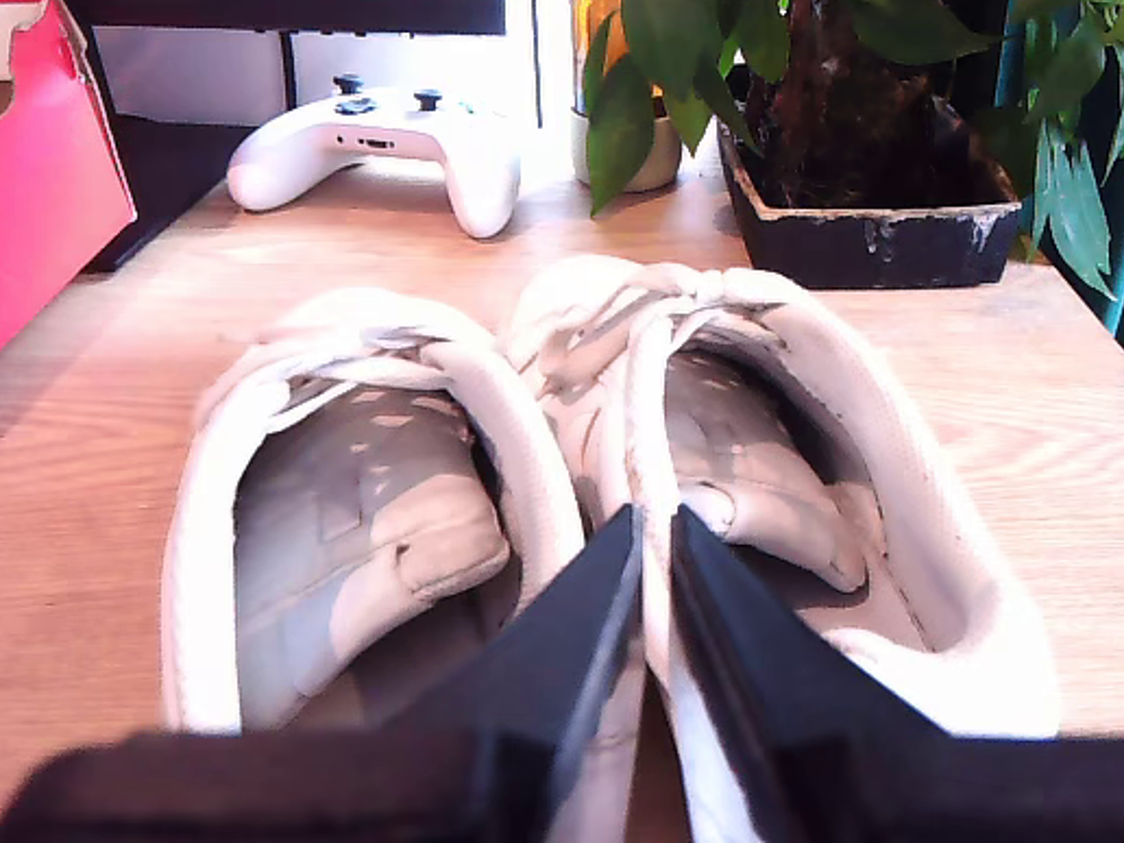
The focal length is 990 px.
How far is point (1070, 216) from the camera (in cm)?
50.1
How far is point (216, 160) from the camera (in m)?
0.586
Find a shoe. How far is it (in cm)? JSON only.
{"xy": [375, 506], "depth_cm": 22.7}
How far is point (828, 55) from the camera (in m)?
0.488
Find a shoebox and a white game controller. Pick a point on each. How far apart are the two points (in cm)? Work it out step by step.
Shoebox: at (27, 188), depth: about 41.0 cm
White game controller: at (332, 133), depth: about 52.4 cm
Offset across the image: about 10.0 cm
Depth offset = 52.4 - 41.0 = 11.4 cm
Straight-line distance = sqrt(offset across the image^2 + depth offset^2) = sqrt(10.0^2 + 11.4^2) = 15.2 cm
